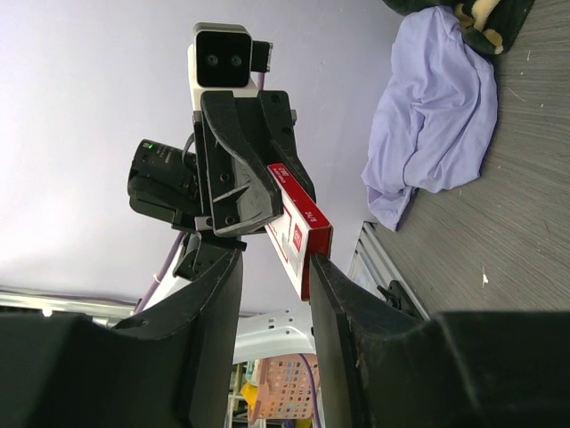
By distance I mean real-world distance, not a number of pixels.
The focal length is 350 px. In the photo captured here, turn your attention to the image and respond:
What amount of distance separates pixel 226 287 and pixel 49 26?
2.317 ft

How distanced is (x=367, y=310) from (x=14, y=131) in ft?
2.623

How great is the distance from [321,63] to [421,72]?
0.791 feet

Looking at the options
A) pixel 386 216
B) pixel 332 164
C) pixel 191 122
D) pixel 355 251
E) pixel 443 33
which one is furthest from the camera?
pixel 355 251

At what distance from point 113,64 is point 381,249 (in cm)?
60.0

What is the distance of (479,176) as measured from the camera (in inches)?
16.60

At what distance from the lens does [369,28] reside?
63.3 centimetres

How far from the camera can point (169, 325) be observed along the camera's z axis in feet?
0.237

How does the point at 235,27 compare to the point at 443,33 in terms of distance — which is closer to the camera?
the point at 235,27

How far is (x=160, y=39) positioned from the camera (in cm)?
61.2

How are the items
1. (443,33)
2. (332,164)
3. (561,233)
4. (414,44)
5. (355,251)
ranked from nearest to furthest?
(561,233) < (443,33) < (414,44) < (332,164) < (355,251)

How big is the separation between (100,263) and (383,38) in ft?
2.471

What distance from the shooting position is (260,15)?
2.012 feet

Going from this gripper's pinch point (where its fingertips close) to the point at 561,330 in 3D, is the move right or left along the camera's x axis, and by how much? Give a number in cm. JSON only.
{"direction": "right", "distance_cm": 2.9}

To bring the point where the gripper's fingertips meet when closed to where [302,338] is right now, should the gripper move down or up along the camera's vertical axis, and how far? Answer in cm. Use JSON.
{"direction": "down", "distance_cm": 14.5}

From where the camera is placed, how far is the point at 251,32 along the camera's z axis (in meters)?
0.623

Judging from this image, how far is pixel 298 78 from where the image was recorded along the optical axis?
662mm

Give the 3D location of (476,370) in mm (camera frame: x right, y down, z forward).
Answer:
(17, 14, 31)

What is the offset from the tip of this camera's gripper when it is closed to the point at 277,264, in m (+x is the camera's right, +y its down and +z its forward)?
(-0.004, 0.091, 0.677)

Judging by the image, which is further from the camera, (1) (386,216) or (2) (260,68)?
(1) (386,216)

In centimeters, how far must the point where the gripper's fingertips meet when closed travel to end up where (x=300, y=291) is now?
1.9

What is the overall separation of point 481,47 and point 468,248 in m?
0.238

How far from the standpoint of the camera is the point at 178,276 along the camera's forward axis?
38.3cm

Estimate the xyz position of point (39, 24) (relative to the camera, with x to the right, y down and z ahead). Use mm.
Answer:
(-409, -328, 588)

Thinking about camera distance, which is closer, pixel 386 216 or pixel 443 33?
pixel 443 33

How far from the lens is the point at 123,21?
596 mm

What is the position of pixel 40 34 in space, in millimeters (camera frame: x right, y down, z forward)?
(-411, -315, 594)
